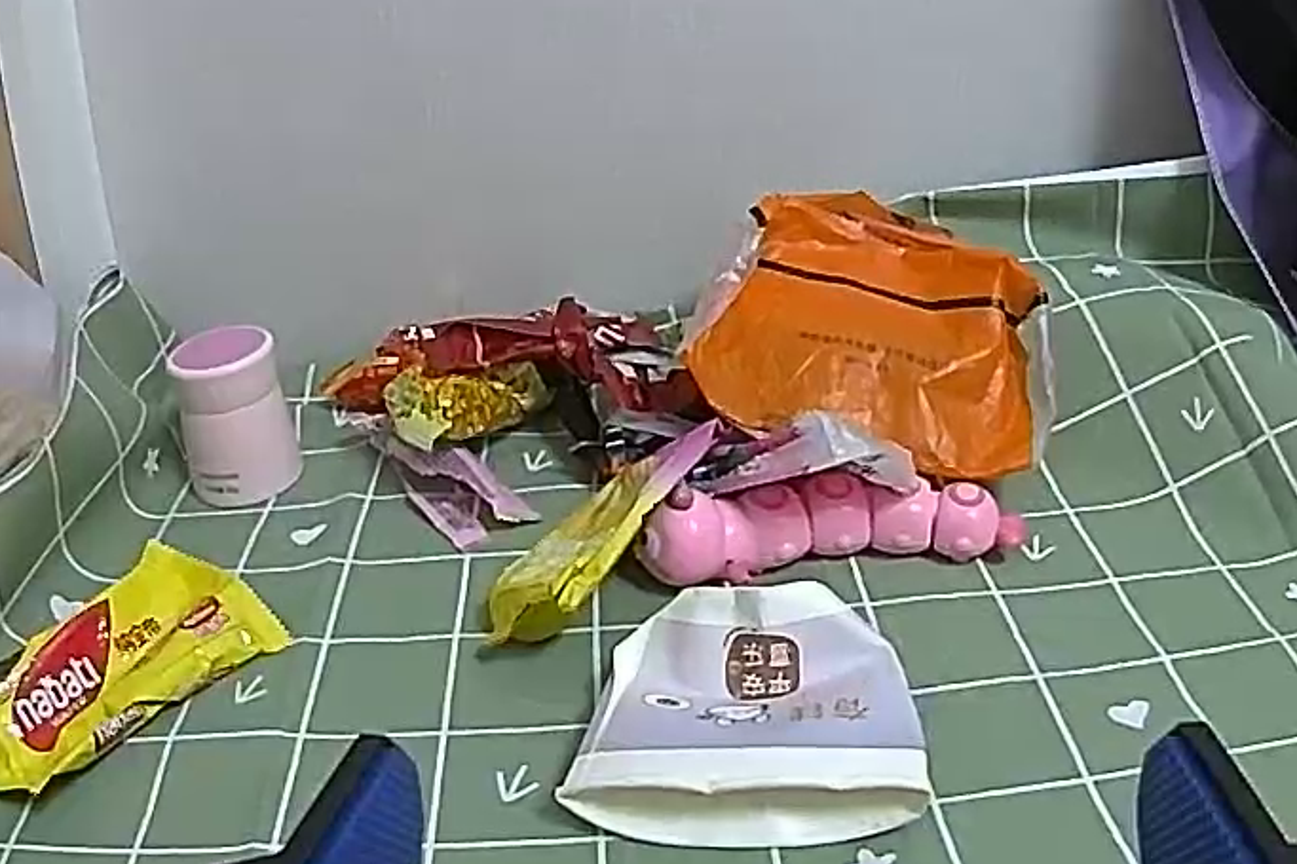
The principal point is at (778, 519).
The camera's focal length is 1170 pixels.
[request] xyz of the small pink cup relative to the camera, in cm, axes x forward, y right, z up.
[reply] (45.4, -22.6, 2.3)
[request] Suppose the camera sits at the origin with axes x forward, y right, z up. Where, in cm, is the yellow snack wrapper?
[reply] (35.2, -22.4, -6.9)
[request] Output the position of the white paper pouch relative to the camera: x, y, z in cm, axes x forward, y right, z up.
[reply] (31.7, -0.4, -7.6)
